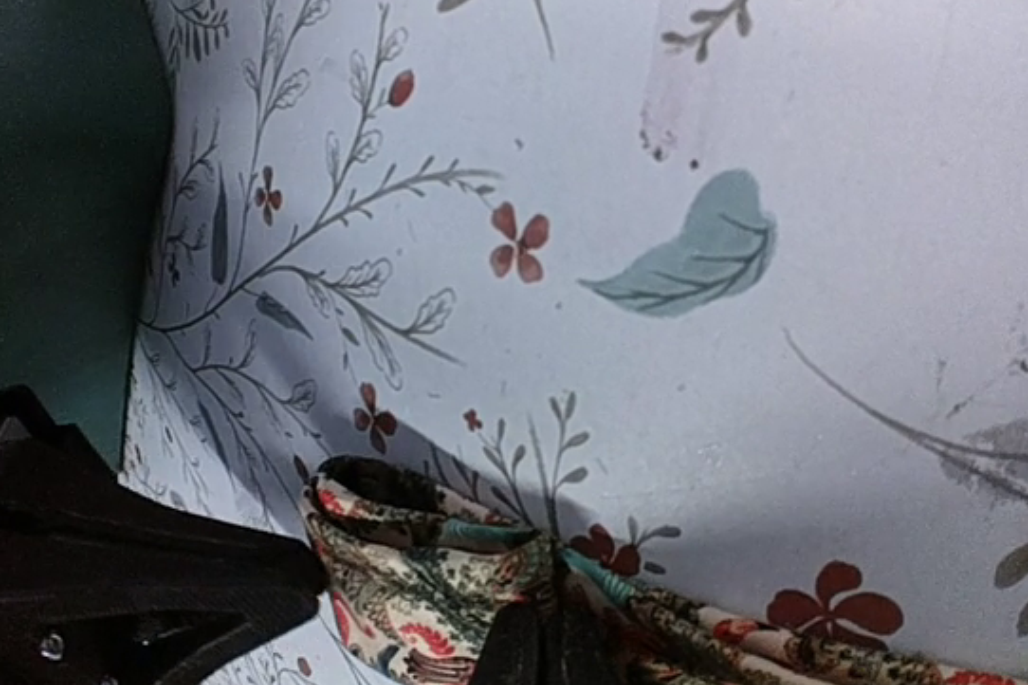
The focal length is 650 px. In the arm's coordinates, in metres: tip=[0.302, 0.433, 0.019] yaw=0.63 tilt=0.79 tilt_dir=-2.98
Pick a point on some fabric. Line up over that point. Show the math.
Fabric: pixel (423, 564)
Spot straight below the gripper: (568, 614)
Offset right in the image ≈ -0.016 m
Offset up in the image ≈ 0.010 m
Image right, in the arm's axes = (cos(yaw), sin(yaw)) = (cos(0.63), sin(0.63)) = (0.808, 0.589)
Image up, in the arm's axes = (-sin(yaw), cos(yaw)) = (-0.589, 0.808)
Move = offset right × image right + offset up × image up = -0.016 × (0.808, 0.589) + 0.010 × (-0.589, 0.808) = (-0.019, -0.001) m
New position = tip + move = (0.302, 0.433) + (-0.019, -0.001) = (0.283, 0.432) m
Length of the move = √((-0.019)² + (-0.001)²) = 0.019 m
Lined up to begin with (within 0.02 m)? 0.019 < 0.02, so yes
